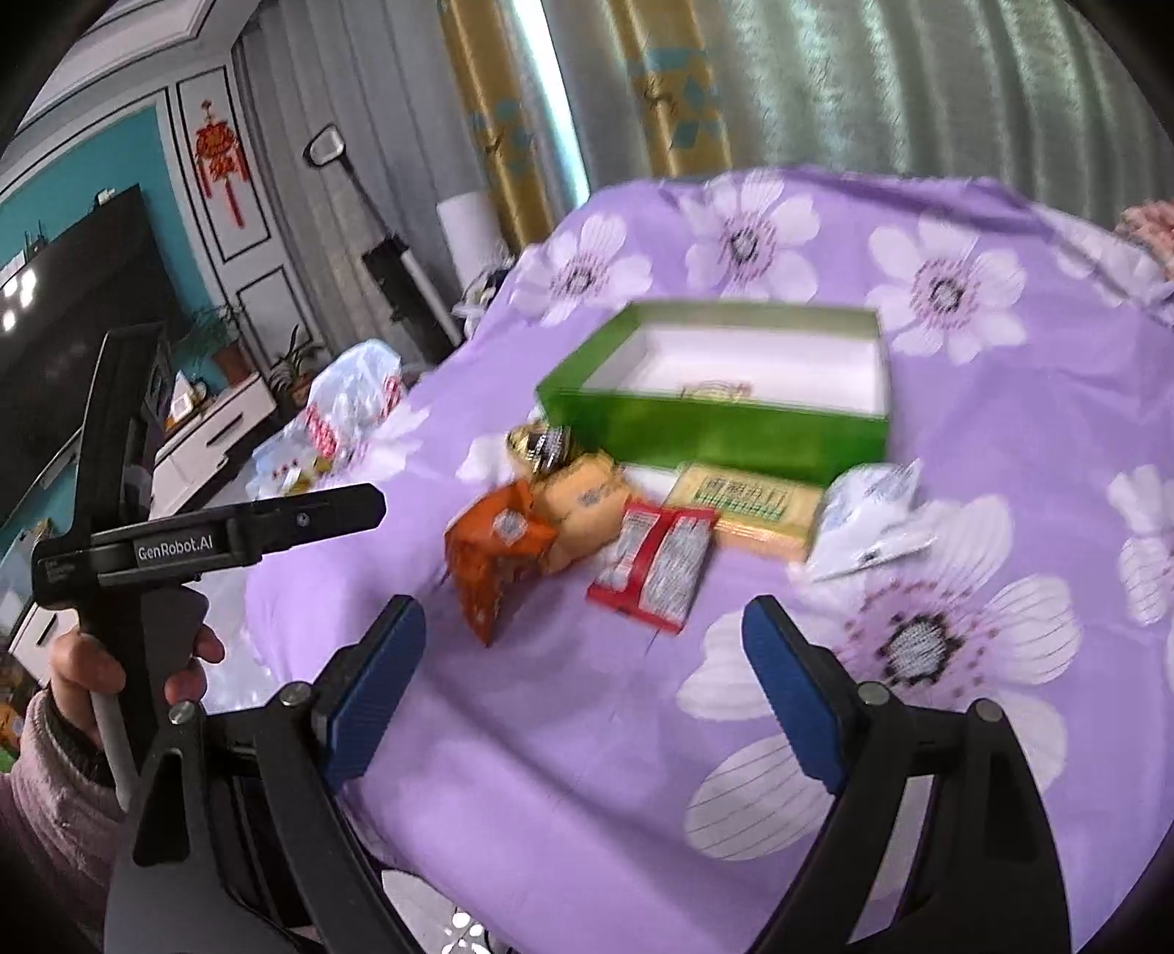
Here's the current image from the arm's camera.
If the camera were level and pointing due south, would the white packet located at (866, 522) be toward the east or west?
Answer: west
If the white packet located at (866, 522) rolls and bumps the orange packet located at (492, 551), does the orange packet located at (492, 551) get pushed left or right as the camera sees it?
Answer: left
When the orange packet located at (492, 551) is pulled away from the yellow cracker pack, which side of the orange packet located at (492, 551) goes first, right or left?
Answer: left
